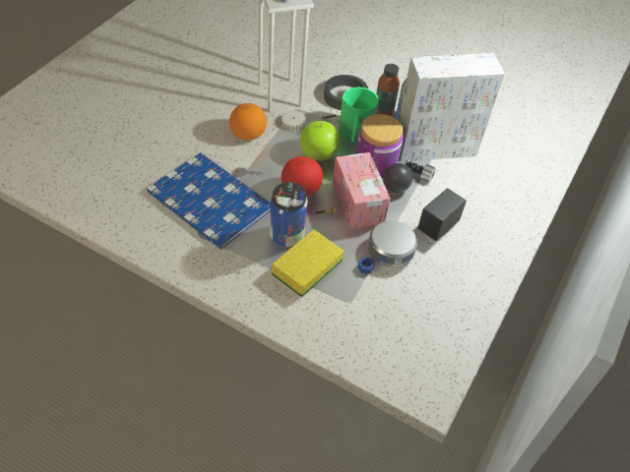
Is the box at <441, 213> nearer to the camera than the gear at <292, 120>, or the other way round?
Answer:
box
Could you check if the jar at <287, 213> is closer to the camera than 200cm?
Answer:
Yes.
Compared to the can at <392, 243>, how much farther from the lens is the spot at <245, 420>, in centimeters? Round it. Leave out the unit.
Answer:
50
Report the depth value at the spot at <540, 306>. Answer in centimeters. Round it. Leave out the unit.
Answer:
205
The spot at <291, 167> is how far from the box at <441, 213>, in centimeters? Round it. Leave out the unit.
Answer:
28
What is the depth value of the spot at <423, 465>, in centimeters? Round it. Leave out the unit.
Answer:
172
